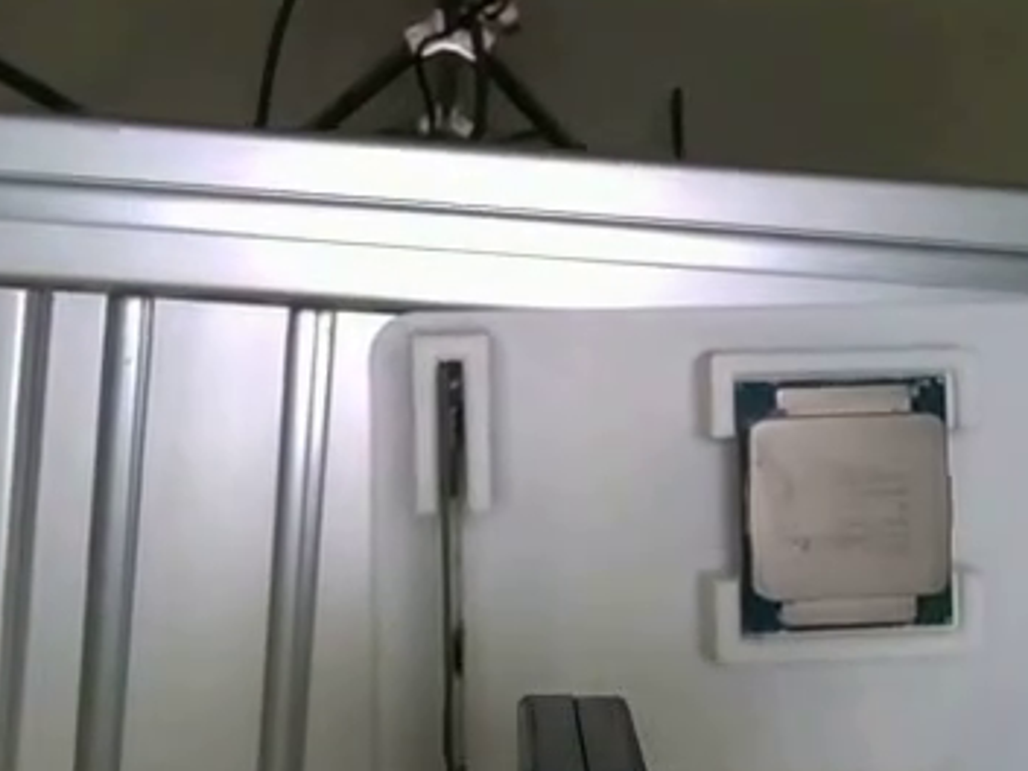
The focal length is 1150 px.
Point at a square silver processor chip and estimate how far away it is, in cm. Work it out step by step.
Position in the image: (848, 492)
Edge pixels: (748, 510), (946, 505)
Size in pixels = √((946 − 748)² + (510 − 505)²) = 198 px
Actual size ≈ 4.2 cm
Distance = focal length × actual size / size in pixels = 1150 × 4.2 / 198 = 24.4 cm
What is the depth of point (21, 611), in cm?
24.9
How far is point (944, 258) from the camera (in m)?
0.264
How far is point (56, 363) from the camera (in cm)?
25.2
